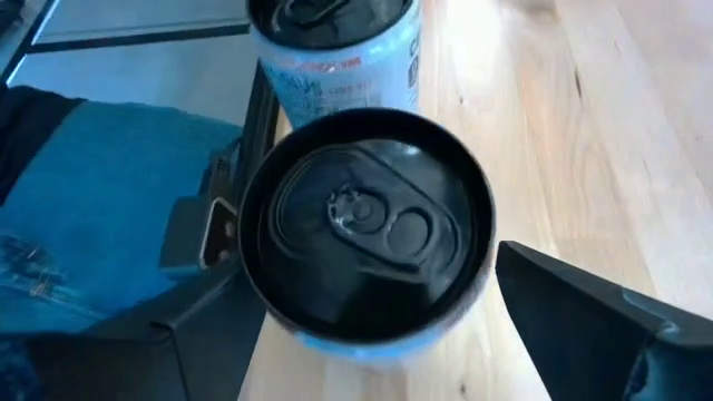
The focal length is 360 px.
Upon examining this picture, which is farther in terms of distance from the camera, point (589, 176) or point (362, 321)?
point (589, 176)

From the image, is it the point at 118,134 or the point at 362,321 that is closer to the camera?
the point at 362,321

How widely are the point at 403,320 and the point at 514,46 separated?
11.35 inches

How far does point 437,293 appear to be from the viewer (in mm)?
83

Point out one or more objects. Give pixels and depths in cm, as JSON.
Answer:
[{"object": "black-topped can", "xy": [368, 233], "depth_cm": 8.9}]

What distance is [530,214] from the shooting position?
22.9 cm

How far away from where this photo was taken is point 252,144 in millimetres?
269

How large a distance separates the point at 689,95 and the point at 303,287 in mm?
313

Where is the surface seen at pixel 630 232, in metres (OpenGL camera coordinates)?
(0.165, -0.018, -0.216)

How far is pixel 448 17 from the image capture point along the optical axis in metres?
0.319

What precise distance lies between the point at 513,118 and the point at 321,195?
0.713 feet

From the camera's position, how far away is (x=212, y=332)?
68mm

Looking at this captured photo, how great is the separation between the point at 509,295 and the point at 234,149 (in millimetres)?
223

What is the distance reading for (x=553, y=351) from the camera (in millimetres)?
83

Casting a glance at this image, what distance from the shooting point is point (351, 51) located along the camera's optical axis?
105 mm

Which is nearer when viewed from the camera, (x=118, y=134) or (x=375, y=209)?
(x=375, y=209)

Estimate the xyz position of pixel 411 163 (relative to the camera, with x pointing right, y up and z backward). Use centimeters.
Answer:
(1.5, 1.0, -9.7)

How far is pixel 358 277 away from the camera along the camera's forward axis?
0.280ft
